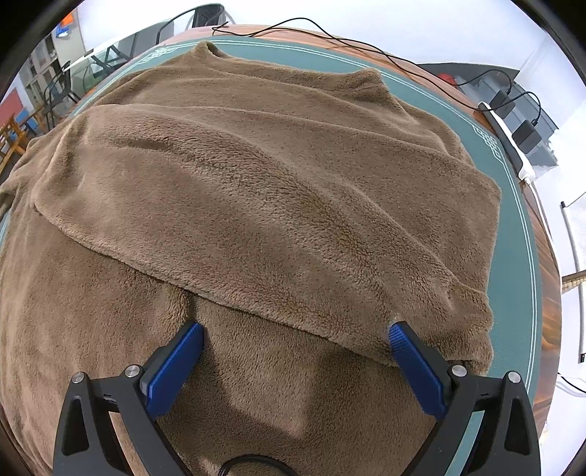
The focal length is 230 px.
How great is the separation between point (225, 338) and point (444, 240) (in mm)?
163

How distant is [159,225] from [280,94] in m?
0.177

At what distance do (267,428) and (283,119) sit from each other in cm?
22.3

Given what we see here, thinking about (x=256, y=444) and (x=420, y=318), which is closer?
(x=256, y=444)

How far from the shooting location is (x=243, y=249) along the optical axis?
124 millimetres

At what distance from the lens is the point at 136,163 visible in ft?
0.417

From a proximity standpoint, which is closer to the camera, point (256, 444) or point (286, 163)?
point (256, 444)

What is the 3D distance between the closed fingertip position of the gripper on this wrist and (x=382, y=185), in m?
0.111

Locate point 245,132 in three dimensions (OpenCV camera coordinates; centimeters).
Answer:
(-4.1, -9.6, 15.4)

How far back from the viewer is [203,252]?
120 millimetres

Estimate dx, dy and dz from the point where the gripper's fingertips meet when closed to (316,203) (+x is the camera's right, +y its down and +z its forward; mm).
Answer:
(10, -67, 2)

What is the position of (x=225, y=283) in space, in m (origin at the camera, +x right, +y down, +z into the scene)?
(-0.039, 0.015, 0.117)

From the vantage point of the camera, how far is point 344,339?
116 millimetres

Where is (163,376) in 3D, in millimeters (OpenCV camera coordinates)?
(-52, 47, 67)

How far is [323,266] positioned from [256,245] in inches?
1.55

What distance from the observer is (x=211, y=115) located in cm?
15.6

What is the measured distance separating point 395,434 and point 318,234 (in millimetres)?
138

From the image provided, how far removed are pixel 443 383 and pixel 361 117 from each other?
0.721 feet

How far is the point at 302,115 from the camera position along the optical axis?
0.179 m

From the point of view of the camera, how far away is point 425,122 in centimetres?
19.8

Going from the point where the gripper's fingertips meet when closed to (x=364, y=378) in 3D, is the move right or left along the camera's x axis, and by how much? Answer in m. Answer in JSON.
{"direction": "right", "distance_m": 0.037}

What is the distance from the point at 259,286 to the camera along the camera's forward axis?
12.0 cm

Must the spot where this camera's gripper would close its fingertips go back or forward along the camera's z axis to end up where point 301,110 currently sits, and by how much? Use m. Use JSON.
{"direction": "forward", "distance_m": 0.053}

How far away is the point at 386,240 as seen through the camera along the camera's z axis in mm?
132
